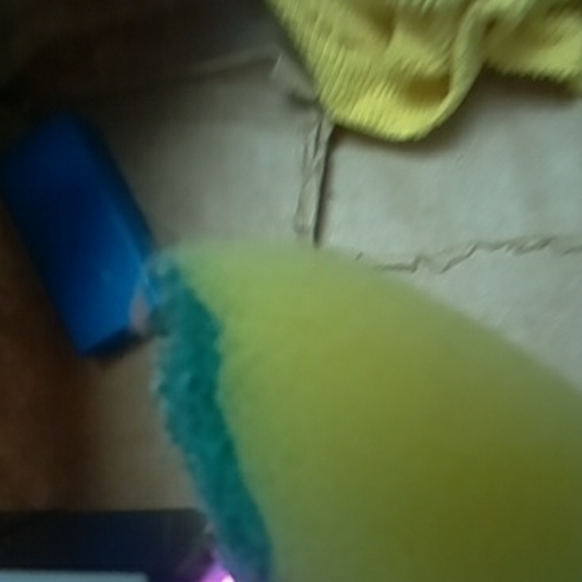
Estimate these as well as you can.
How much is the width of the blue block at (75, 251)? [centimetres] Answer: 3.3 centimetres.
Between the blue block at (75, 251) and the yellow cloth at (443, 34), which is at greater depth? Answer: The blue block.
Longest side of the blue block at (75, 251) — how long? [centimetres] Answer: 6.6 centimetres.
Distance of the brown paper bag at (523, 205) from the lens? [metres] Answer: 0.142 metres.
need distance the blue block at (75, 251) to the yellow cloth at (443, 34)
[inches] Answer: 4.3 inches.
